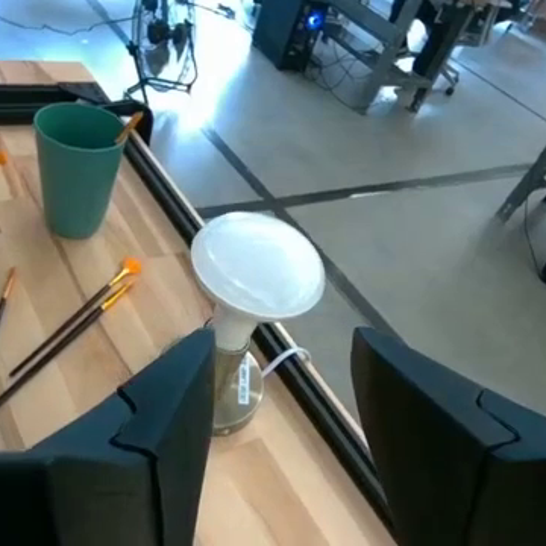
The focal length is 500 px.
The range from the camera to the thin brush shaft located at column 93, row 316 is 0.464 metres.
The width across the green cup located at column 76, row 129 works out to 0.073 metres.
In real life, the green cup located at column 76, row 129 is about 0.136 metres long.
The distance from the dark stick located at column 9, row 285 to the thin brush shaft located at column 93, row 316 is 0.083 metres.
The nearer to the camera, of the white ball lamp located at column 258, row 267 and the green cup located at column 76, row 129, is the white ball lamp.
